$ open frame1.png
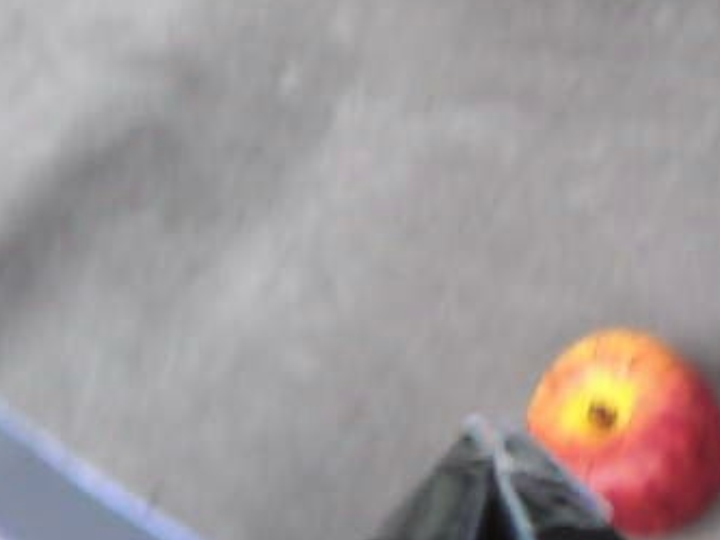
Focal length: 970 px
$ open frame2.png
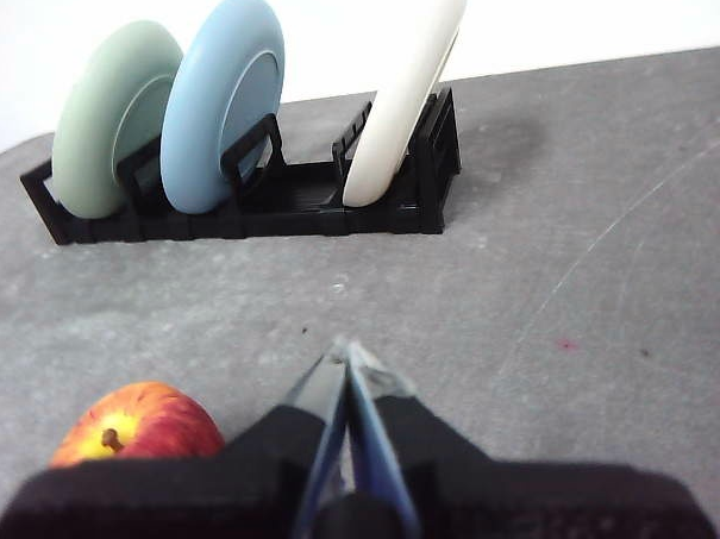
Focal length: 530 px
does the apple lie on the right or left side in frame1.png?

right

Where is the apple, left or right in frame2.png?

left

